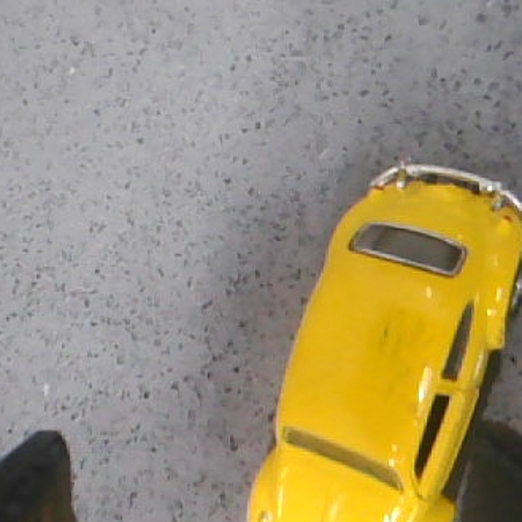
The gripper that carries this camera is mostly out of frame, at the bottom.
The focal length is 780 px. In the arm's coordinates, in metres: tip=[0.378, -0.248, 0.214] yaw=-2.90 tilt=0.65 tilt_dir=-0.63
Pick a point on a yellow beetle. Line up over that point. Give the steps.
Yellow beetle: pixel (416, 294)
Spot straight below the gripper: (380, 482)
Gap right in the image ≈ 0.009 m
Gap up in the image ≈ 0.042 m
Image right, in the arm's axes = (cos(yaw), sin(yaw)) = (cos(-2.90), sin(-2.90)) = (-0.971, -0.239)
Image up, in the arm's axes = (-sin(yaw), cos(yaw)) = (0.239, -0.971)
Move = gap right · image right + gap up · image up = 0.009 · (-0.971, -0.239) + 0.042 · (0.239, -0.971) = (0.001, -0.043) m
Target = tip + move = (0.378, -0.248) + (0.001, -0.043) = (0.379, -0.291) m
Distance to move = √(0.001² + (-0.043)²) = 0.043 m
Lined up to begin with (within 0.02 m)? 0.043 ≥ 0.02, so no
